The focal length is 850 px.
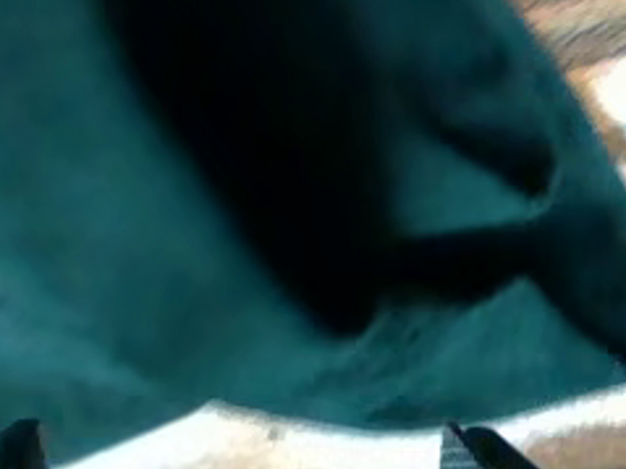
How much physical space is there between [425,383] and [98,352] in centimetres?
5.4

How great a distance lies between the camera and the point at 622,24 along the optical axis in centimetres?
8.2

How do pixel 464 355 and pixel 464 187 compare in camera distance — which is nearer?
pixel 464 187

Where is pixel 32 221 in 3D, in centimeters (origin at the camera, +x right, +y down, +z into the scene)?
(-4.1, -0.2, 12.1)

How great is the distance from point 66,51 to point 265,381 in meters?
0.066

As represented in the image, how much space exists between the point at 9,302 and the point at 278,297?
0.048 meters

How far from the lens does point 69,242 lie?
0.404 feet

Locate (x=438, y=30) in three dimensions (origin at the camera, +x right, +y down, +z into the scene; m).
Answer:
(0.012, -0.021, 0.084)

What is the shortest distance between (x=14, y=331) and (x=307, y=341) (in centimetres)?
5.3

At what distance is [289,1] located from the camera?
0.084 m

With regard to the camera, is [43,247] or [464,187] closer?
[464,187]

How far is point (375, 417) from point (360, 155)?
0.060 m

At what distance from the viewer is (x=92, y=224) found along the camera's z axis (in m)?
0.119

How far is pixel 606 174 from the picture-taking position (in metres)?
0.100

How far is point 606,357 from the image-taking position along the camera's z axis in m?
0.128

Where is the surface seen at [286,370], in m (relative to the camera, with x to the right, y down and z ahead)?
(-0.004, 0.021, 0.136)

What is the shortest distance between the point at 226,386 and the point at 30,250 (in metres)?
0.040

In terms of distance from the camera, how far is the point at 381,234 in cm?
10.9

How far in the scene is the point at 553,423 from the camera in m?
0.157

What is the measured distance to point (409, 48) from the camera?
0.284ft
